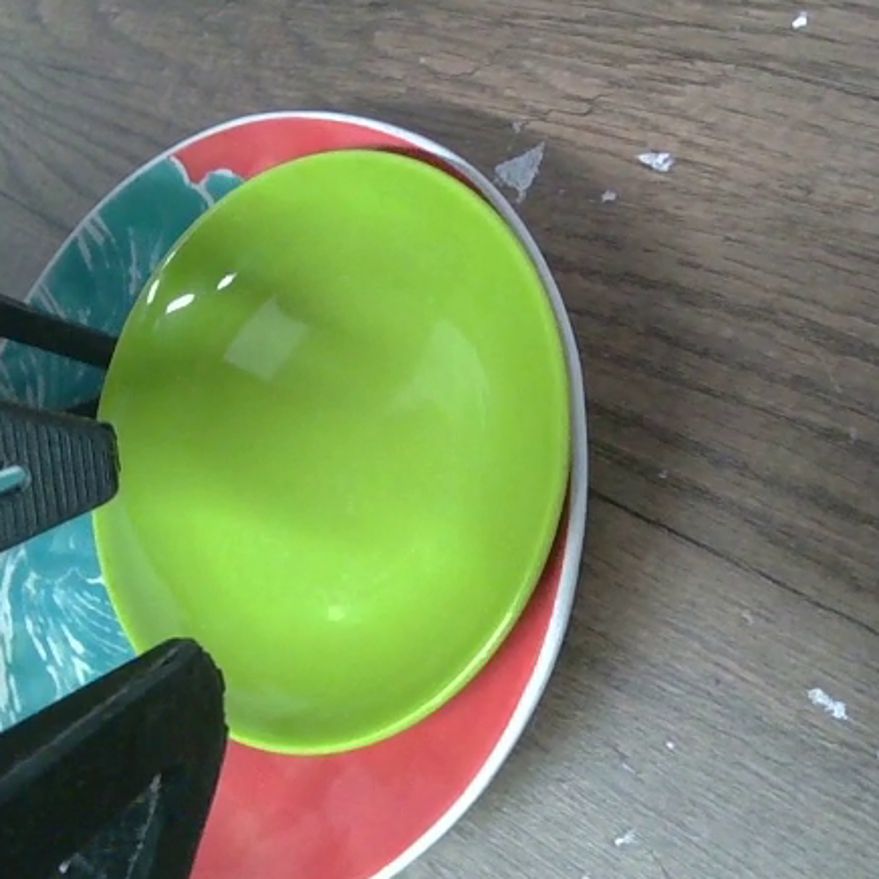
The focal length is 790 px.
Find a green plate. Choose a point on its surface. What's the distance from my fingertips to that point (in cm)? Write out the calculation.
Where the fingertips would meet: at (563, 691), depth: about 9.5 cm
Green plate: at (337, 388), depth: about 22.4 cm
Forward = object depth - fingertip depth = 22.4 - 9.5 = 12.9 cm
Right of the fingertips: about -6.2 cm
Down from the fingertips: about -4.0 cm
Straight-line distance = sqrt(forward^2 + right^2 + down^2) = sqrt(12.9^2 + (-6.2)^2 + (-4.0)^2) = 14.9 cm
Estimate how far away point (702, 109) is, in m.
0.220
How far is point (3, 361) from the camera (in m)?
0.254
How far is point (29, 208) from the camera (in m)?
0.324
